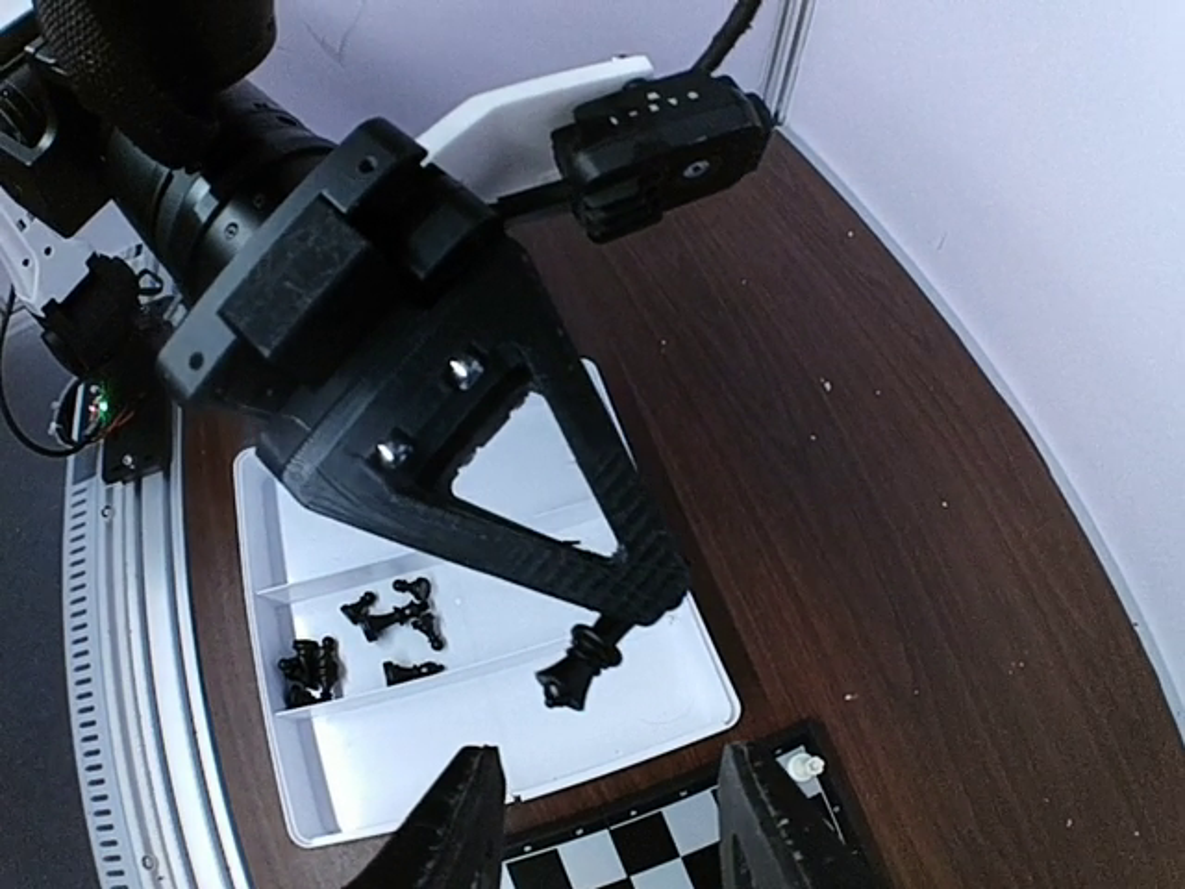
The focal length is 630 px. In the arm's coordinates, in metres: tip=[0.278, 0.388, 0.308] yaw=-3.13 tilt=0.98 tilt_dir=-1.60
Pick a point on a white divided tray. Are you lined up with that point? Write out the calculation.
White divided tray: at (356, 758)
Going straight down, the gripper lands at: (582, 791)
Offset right in the picture ≈ -0.141 m
Offset up in the picture ≈ 0.012 m
Picture right, in the arm's axes = (cos(yaw), sin(yaw)) = (cos(-3.13), sin(-3.13)) = (-1.000, -0.012)
Picture up, in the arm's axes = (-sin(yaw), cos(yaw)) = (0.012, -1.000)
Move = offset right × picture right + offset up × picture up = -0.141 × (-1.000, -0.012) + 0.012 × (0.012, -1.000) = (0.141, -0.010) m
Target = tip + move = (0.278, 0.388) + (0.141, -0.010) = (0.419, 0.378) m
Length of the move = √(0.141² + (-0.010)²) = 0.141 m
Lined up (within 0.02 m)? 0.141 ≥ 0.02, so no
